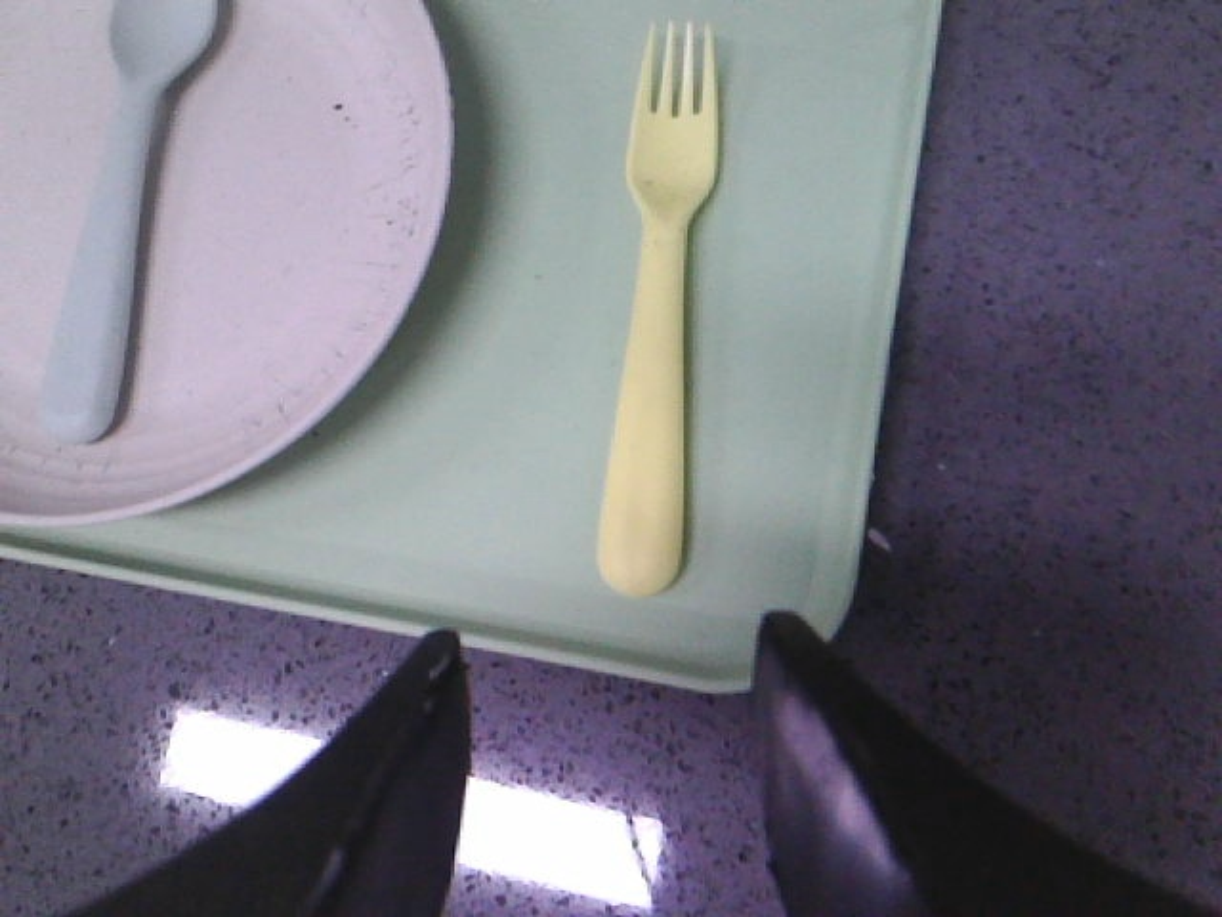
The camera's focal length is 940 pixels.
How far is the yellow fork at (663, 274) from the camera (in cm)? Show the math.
Physical span ≈ 15.7 cm
Endpoints: (639, 595), (680, 52)
Span in pixels = sqrt((680 - 639)^2 + (595 - 52)^2) = 545 px
Depth = focal length * physical span / span in pixels = 940 * 15.7 / 545 = 27.1 cm
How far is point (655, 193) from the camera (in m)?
0.263
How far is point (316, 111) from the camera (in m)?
0.276
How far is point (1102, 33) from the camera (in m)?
0.269
